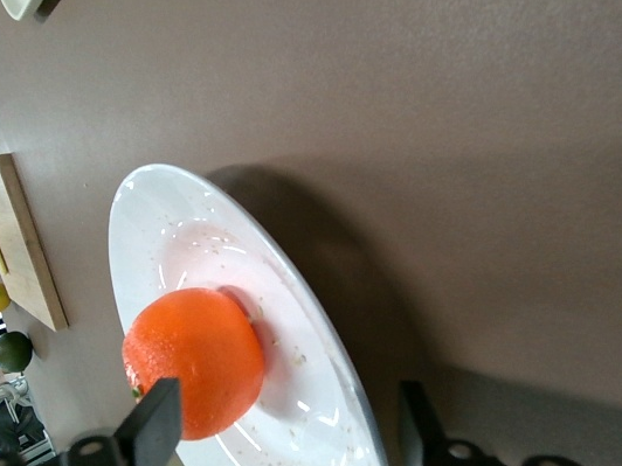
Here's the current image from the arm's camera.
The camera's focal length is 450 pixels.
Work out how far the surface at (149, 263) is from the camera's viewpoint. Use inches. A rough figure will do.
11 in
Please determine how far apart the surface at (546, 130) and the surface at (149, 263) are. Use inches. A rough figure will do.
9 in
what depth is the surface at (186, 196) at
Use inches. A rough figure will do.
8 in
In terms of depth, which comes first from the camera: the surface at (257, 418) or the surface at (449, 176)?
the surface at (449, 176)
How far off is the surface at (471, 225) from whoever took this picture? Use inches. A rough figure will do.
5 in
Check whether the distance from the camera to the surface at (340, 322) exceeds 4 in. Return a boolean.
true
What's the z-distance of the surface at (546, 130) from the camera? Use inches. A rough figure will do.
5 in
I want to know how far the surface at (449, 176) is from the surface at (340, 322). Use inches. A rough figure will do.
3 in
